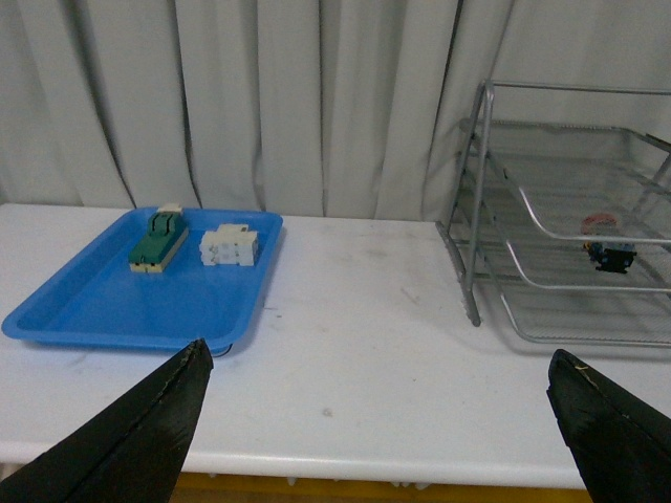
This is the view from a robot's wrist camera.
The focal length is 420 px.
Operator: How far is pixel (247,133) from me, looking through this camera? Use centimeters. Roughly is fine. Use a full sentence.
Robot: The camera sees pixel (247,133) at a depth of 65 centimetres.
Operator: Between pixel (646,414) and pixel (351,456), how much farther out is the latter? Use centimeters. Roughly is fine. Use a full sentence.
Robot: How much farther pixel (351,456) is than pixel (646,414) from the camera: 28 centimetres.
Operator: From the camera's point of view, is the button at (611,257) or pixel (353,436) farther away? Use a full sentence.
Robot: For pixel (353,436) versus the button at (611,257), the deeper object is the button at (611,257).
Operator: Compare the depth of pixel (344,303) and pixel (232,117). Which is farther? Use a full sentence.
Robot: Seen from the camera, of pixel (344,303) and pixel (232,117) the further one is pixel (232,117).
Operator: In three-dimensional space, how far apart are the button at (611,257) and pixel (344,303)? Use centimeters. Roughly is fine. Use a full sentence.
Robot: The actual distance between the button at (611,257) and pixel (344,303) is close to 36 centimetres.
